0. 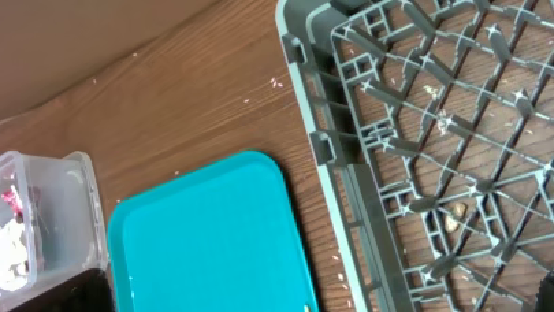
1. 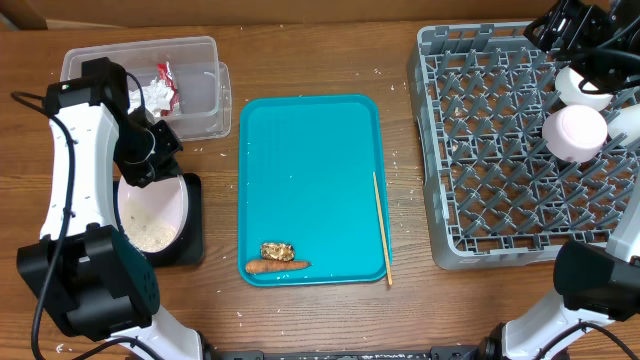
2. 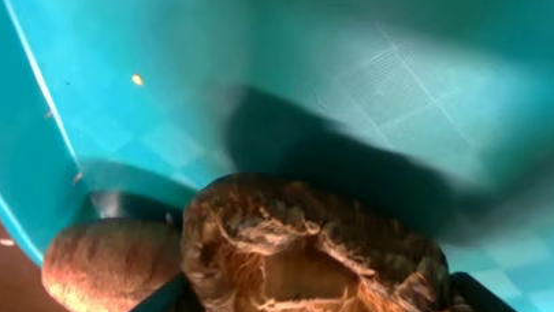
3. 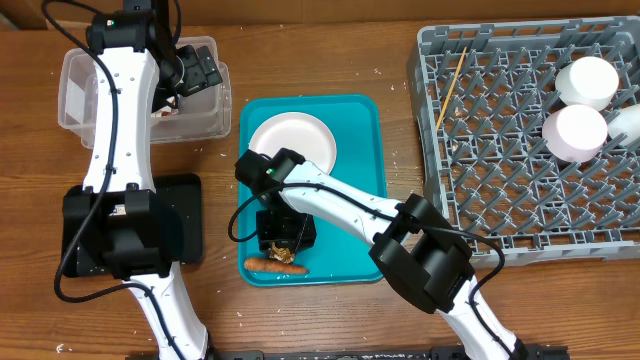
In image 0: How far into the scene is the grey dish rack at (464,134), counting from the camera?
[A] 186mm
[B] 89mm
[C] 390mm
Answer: C
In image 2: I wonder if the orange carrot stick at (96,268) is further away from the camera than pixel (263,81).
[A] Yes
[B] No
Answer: A
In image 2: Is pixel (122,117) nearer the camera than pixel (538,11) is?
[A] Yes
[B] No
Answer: B
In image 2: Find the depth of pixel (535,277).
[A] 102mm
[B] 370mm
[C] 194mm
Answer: A
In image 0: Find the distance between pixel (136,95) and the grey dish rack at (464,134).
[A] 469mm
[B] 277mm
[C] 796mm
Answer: A
